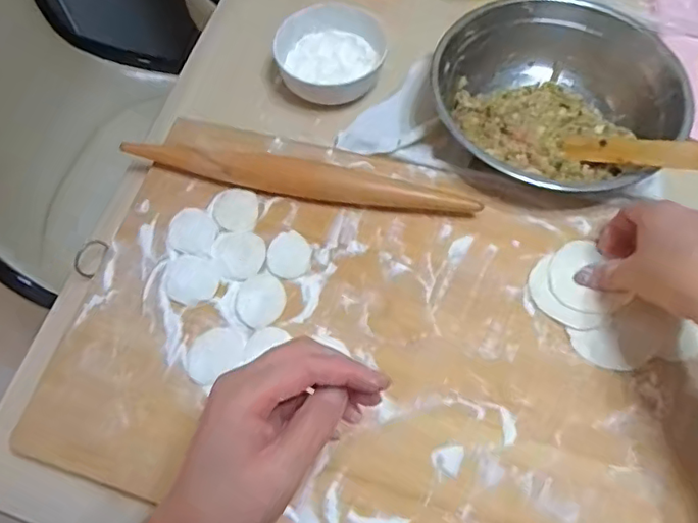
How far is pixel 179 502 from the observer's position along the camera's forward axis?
0.298 meters

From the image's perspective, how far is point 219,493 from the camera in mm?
291

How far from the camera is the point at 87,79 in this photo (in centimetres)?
81.5

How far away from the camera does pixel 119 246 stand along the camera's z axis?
48.9cm

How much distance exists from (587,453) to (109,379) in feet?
1.120

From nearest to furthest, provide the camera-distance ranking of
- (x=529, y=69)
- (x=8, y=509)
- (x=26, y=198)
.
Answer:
(x=8, y=509), (x=529, y=69), (x=26, y=198)

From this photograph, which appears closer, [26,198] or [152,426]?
[152,426]

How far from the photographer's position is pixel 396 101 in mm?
565

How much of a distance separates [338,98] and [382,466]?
33.9 centimetres

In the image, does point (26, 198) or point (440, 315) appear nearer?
point (440, 315)

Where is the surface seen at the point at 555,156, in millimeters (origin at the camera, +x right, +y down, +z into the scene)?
(166, -88, 478)

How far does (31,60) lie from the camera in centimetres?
74.6

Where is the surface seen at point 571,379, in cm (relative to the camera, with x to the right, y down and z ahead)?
(15.6, 8.0, 44.4)

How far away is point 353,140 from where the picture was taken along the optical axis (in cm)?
53.8

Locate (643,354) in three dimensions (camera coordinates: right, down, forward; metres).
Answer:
(0.208, 0.062, 0.447)

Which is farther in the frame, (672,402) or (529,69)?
(529,69)

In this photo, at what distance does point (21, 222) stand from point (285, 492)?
0.716 m

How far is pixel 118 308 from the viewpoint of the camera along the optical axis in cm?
46.3

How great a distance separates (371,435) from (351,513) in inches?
1.94

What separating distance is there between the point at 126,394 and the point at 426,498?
225 mm

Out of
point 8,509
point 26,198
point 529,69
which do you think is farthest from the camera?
point 26,198

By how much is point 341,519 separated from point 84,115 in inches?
27.84

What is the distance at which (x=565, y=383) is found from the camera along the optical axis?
44.2 centimetres
